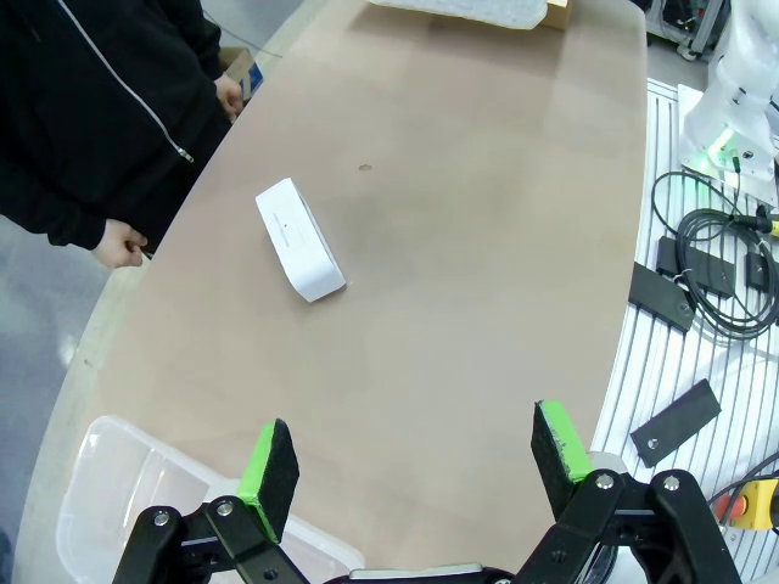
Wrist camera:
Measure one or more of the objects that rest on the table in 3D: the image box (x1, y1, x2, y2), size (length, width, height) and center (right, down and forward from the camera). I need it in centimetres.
white box: [256, 178, 346, 302], [13.2, 5.2, 7.1], [-9.7, -5.2, 49.0] cm

